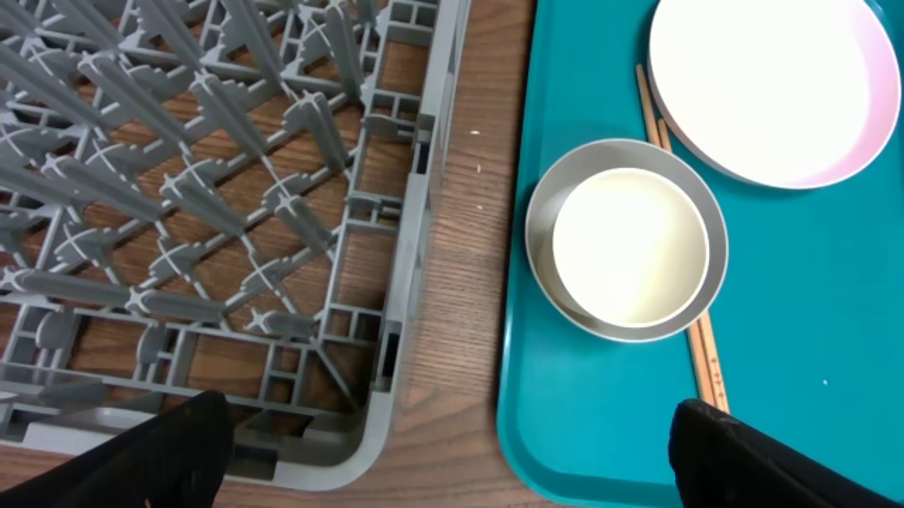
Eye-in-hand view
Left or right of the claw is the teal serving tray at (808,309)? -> right
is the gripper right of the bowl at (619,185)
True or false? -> false
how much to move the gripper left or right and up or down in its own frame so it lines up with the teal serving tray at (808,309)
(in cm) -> right: 24.6 centimeters, down: 10.0 centimeters
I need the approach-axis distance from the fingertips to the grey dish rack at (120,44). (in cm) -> ~24.9 centimeters
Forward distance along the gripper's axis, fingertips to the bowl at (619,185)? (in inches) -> ~5.7 inches
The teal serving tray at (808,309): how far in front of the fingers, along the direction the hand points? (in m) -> ~0.195 meters
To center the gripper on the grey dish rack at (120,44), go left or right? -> left
